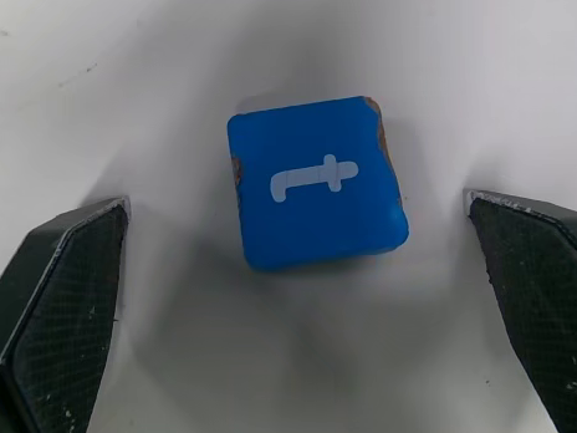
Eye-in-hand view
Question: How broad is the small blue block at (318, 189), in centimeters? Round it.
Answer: 3 cm

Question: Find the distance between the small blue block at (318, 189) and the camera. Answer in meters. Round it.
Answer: 0.09 m

